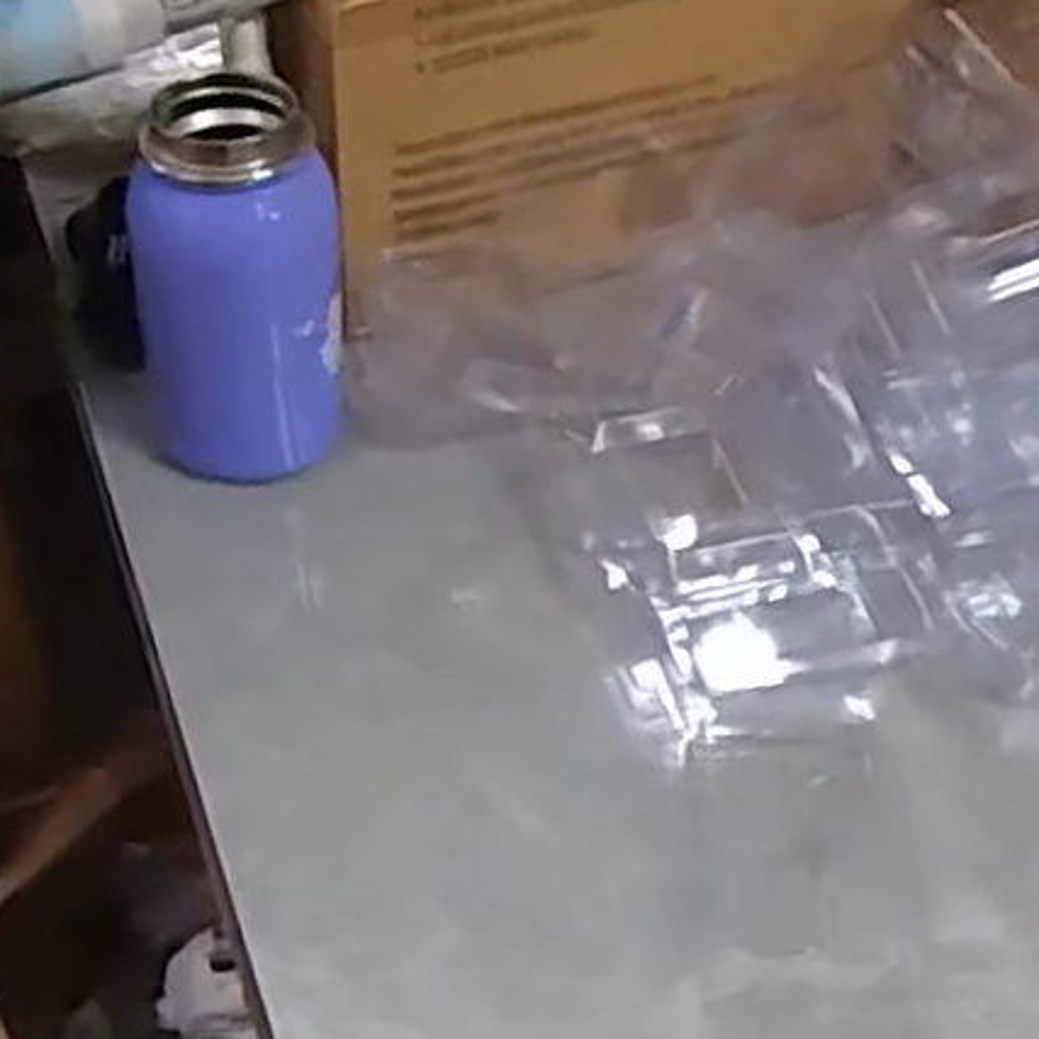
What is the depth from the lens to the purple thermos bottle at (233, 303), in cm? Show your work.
Edge pixels: (220, 72), (254, 483)
True size parallel to the image plane ≈ 15.2 cm
Size in the image = sqrt((254 - 220)^2 + (483 - 72)^2) = 412 px
Focal length ≈ 1510 px
Depth = focal length * true size / size in the image = 1510 * 15.2 / 412 = 55.7 cm
